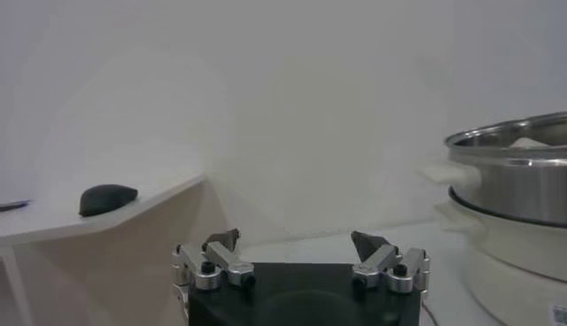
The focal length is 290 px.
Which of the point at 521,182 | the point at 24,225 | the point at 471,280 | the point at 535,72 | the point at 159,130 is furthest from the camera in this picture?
the point at 159,130

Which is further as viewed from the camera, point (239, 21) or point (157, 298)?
point (157, 298)

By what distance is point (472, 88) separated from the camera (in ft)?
1.998

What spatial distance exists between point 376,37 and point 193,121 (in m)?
0.464

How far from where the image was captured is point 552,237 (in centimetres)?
26.8

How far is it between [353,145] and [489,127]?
11.00 inches

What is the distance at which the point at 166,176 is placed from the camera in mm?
762

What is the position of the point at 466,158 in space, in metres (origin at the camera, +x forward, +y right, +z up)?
(0.336, 0.211, 0.007)

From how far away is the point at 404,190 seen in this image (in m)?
0.673

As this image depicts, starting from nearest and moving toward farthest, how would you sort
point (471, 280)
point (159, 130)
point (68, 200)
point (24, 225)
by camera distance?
point (471, 280), point (24, 225), point (159, 130), point (68, 200)

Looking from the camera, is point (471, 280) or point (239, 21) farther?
point (239, 21)

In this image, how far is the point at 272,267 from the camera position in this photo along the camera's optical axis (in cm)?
17.0

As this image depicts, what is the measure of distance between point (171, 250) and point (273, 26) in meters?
0.637

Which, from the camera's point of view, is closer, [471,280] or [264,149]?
[471,280]

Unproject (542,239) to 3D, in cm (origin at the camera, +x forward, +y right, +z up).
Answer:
(27.6, 24.7, -7.2)

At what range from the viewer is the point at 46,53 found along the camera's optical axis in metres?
0.743

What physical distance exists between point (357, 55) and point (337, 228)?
0.403 metres

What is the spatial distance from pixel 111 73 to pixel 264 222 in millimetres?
539

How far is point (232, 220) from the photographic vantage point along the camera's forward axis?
758 millimetres

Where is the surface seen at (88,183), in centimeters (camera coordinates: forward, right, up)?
(80.2, -54.6, -5.4)

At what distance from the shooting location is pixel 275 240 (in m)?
0.747

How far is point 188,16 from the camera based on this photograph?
671mm

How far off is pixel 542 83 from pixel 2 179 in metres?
1.384
